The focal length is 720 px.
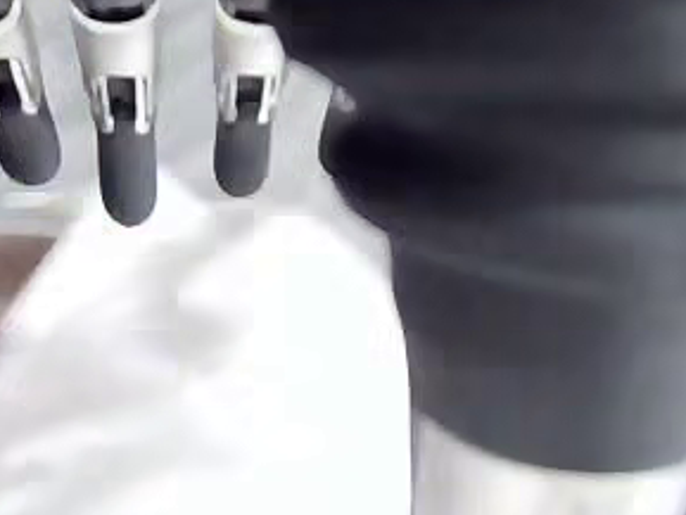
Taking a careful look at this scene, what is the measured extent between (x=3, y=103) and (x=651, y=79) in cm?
12.3

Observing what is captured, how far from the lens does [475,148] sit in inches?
2.54

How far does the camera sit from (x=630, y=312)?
6.6 centimetres

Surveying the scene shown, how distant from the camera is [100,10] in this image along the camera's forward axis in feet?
0.44

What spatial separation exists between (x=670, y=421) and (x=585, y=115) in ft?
0.10

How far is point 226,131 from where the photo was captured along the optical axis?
0.17 metres

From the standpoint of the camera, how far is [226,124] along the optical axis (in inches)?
6.58

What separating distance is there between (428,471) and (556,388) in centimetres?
2.0

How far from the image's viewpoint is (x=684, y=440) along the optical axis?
0.08m

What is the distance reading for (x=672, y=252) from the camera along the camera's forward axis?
64 millimetres

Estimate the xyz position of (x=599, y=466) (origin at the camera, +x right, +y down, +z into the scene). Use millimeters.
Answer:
(24, 20, 74)

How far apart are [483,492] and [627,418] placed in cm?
1.6

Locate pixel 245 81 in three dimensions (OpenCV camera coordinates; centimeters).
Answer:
(-2.1, -3.8, 15.6)

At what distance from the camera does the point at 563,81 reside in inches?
2.39

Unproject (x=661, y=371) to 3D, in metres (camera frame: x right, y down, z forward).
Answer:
(0.027, 0.010, 0.069)

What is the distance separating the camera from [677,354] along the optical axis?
0.07 m

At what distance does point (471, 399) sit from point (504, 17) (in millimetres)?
35
